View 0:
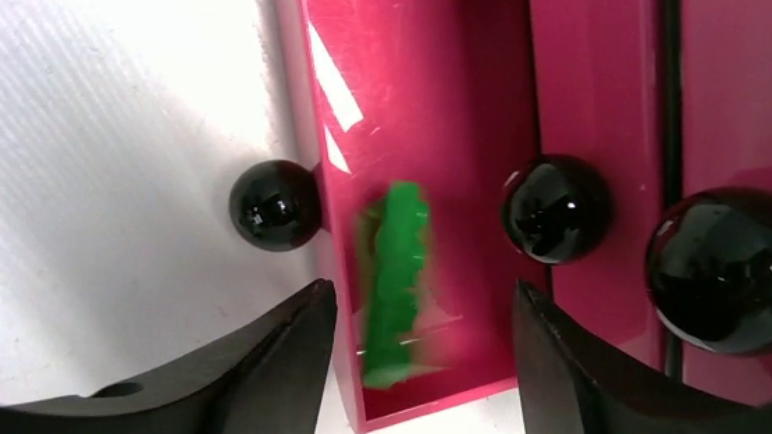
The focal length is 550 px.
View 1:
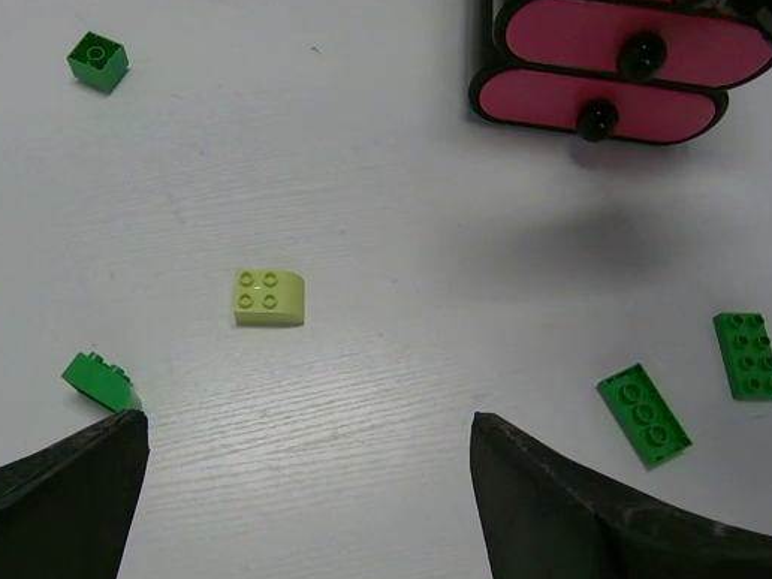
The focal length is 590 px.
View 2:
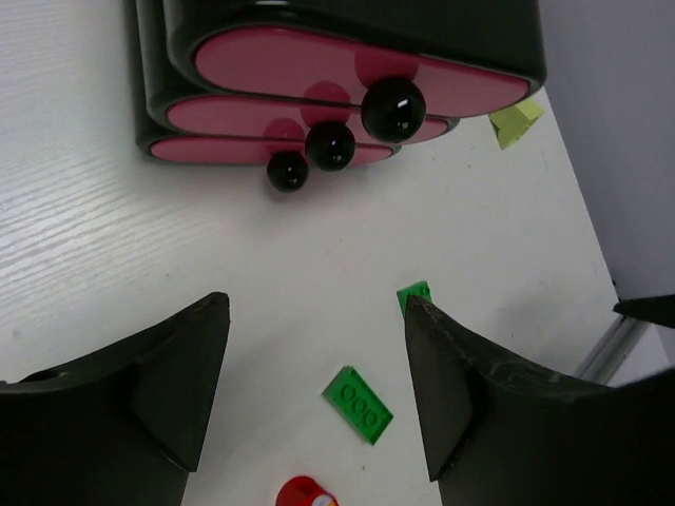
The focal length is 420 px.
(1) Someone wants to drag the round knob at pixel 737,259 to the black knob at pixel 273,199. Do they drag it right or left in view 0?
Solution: left
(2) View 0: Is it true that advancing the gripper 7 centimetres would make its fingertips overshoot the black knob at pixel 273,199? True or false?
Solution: true
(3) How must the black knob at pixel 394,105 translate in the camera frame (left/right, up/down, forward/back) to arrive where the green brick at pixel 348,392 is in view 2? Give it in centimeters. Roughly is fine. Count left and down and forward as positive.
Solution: [1, 18, 16]
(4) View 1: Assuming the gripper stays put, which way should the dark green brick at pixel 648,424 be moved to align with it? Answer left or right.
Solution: left
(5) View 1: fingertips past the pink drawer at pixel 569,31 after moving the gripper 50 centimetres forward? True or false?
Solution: true
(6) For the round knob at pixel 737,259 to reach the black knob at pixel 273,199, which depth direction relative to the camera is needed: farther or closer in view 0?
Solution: farther
